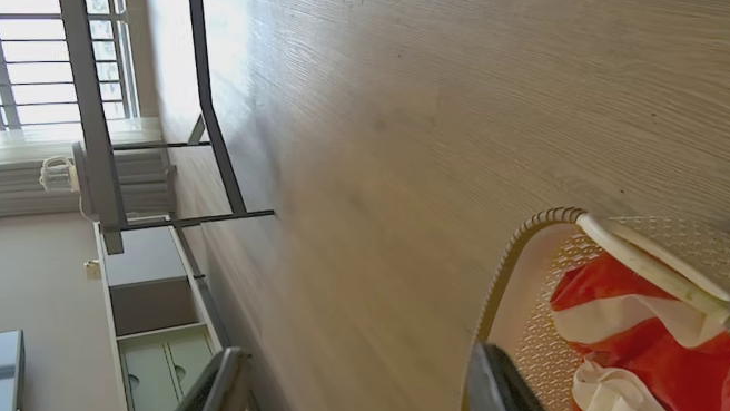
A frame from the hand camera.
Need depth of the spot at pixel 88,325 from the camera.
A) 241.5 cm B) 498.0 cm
A

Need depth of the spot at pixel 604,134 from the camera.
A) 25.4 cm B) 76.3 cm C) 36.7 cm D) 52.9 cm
D

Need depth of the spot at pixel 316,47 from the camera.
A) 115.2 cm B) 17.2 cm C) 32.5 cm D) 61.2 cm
A

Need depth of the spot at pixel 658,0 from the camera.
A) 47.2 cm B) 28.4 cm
A

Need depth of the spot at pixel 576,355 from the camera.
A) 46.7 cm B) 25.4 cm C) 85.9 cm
A

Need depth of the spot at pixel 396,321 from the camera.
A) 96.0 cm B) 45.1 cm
A

